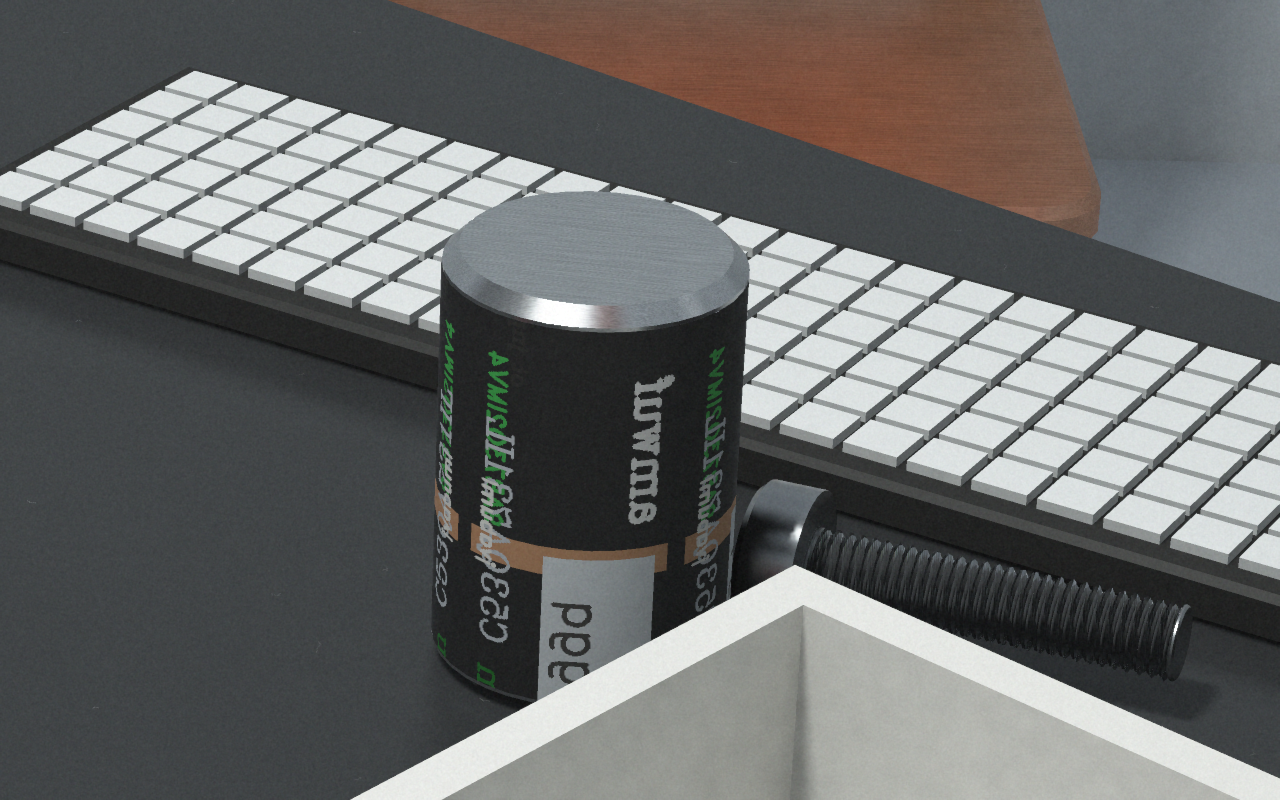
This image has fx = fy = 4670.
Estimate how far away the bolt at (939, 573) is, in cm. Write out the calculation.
True size ≈ 11.4 cm
Opposite edges: (738, 535), (1191, 622)
Size in pixels = sqrt((1191 - 738)^2 + (622 - 535)^2) = 461 px
Distance = focal length * true size / size in pixels = 4670 * 11.4 / 461 = 115.5 cm
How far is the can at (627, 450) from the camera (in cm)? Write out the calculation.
True size ≈ 7.3 cm
Opposite edges: (436, 445), (738, 453)
Size in pixels = sqrt((738 - 436)^2 + (453 - 445)^2) = 302 px
Distance = focal length * true size / size in pixels = 4670 * 7.3 / 302 = 112.9 cm
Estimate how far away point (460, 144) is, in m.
1.406
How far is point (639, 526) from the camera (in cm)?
111.3
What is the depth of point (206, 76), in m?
1.444
